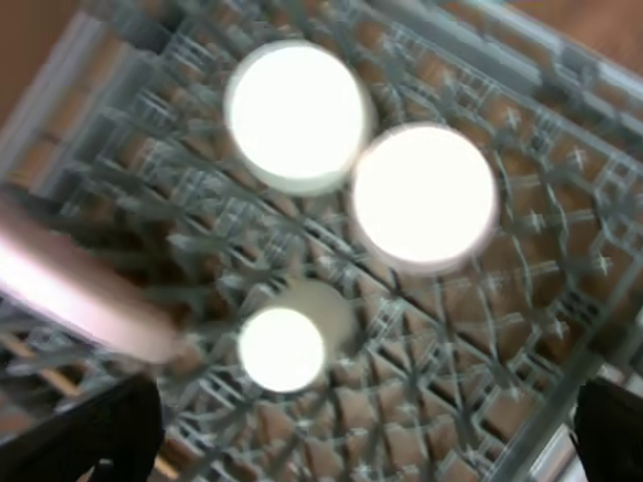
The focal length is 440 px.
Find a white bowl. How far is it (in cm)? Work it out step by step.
Location: (298, 114)
Edge pixels: (232, 75), (355, 156)
Apparent size = sqrt((355 - 232)**2 + (156 - 75)**2) = 147 px
Real size ~ 10.6 cm
Distance = focal length * real size / apparent size = 440 * 10.6 / 147 = 31.7 cm
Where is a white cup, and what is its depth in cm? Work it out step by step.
Location: (426, 198)
Edge pixels: (424, 123), (424, 273)
Apparent size = 273 - 123 = 150 px
Real size ~ 10.8 cm
Distance = focal length * real size / apparent size = 440 * 10.8 / 150 = 31.7 cm
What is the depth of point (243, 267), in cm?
40.9
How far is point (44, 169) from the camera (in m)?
0.376
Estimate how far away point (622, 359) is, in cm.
30.0
